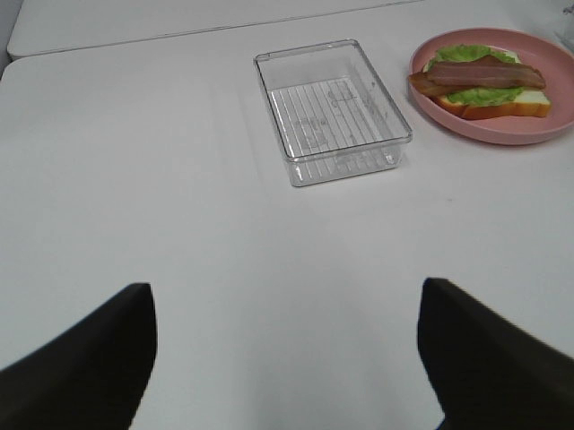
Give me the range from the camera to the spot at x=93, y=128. 54.2 centimeters.
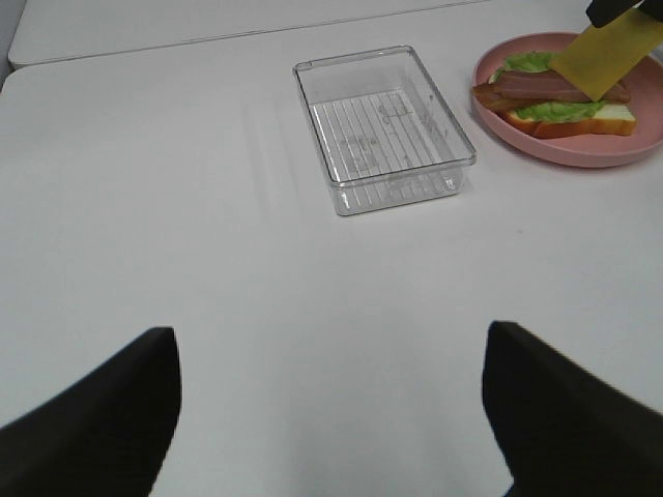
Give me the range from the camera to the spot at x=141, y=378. 9.8 centimeters.
